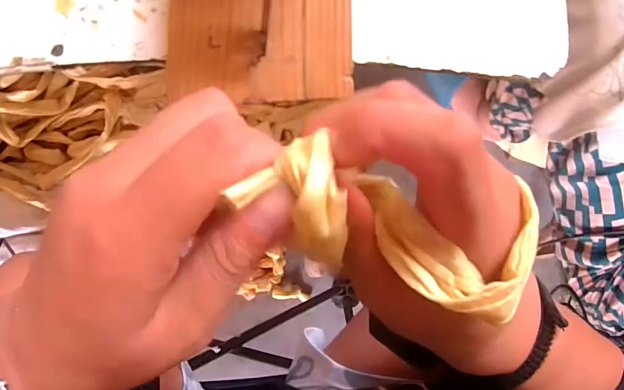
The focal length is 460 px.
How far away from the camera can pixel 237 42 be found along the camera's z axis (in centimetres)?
19.7

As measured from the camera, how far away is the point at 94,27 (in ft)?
0.693

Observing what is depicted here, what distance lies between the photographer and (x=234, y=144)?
0.402 feet

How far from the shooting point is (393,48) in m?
0.251

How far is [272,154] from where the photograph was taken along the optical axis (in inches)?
5.16

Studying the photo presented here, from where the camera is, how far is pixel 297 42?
0.204m

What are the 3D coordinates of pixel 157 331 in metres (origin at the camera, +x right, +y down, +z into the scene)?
(-0.048, 0.043, 0.133)

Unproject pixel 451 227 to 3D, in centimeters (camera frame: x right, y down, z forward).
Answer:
(4.1, 0.9, 13.1)

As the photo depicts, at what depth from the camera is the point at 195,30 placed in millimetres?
192

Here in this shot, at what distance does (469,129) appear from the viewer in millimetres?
112

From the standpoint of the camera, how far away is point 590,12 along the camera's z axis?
14.00 inches
